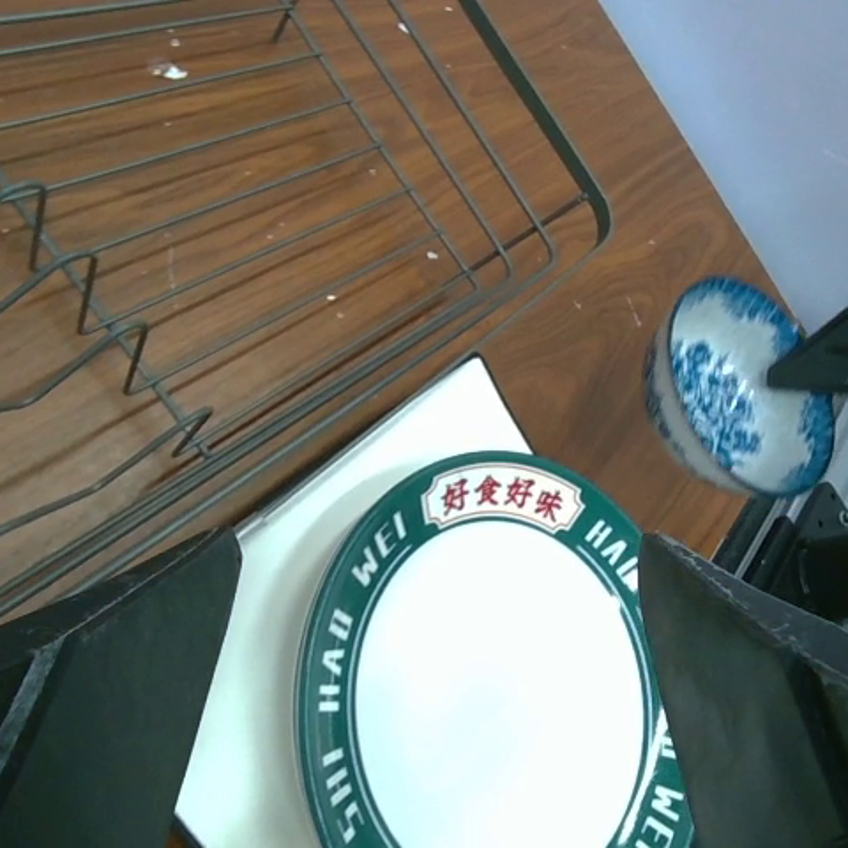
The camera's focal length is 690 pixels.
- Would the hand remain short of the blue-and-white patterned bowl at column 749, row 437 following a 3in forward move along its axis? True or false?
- true
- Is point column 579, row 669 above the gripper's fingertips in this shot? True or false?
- false
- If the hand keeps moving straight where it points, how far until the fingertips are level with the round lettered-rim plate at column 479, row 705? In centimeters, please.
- about 2.1cm
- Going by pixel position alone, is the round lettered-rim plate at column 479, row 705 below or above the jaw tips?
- below
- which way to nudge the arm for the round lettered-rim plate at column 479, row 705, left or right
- right
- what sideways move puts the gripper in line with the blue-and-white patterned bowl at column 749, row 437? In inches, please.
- 6.3in right
